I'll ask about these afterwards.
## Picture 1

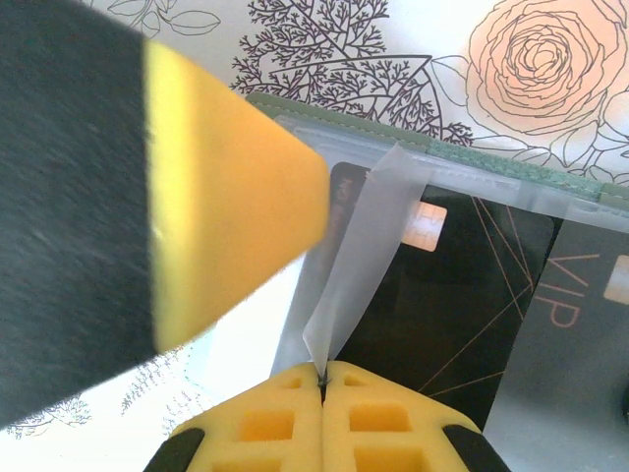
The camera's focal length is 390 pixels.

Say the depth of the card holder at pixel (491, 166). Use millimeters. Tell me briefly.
About 103 mm.

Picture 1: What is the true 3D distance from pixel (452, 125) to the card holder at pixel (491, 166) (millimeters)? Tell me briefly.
Approximately 16 mm.

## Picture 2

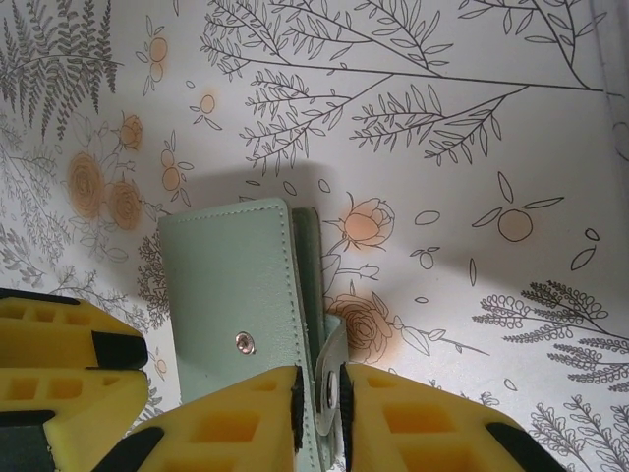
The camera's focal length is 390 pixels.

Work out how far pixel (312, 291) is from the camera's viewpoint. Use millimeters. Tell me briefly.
About 144 mm.

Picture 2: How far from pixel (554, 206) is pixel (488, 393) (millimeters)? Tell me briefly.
Approximately 61 mm.

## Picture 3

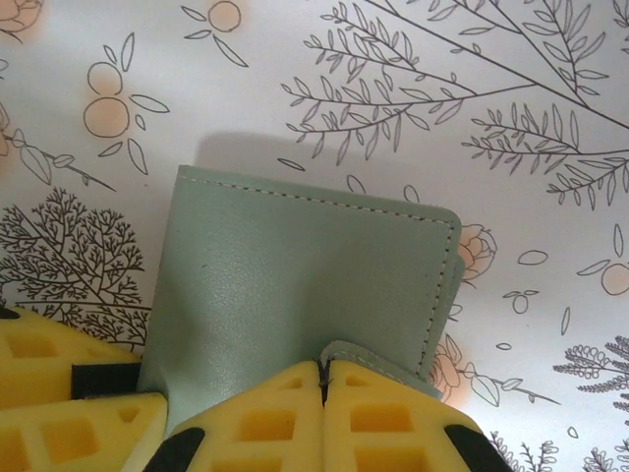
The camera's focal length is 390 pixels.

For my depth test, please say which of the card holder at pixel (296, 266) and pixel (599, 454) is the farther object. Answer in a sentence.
Pixel (599, 454) lies farther out.

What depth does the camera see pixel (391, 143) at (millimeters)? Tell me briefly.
Depth: 102 mm.

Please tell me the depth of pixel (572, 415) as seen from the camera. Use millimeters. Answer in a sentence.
I'd say 115 mm.

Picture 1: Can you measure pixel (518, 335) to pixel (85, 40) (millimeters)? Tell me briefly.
Around 112 mm.

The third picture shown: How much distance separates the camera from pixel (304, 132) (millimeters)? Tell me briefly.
Looks like 101 mm.

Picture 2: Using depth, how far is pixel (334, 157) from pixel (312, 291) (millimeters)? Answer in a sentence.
I get 50 mm.

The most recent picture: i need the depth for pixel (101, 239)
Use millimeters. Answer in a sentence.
I'd say 105 mm.

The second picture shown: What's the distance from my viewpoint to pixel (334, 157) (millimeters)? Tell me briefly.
Around 139 mm.

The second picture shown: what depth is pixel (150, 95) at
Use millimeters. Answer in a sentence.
I'd estimate 188 mm.

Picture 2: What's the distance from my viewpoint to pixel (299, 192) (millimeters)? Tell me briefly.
149 mm.

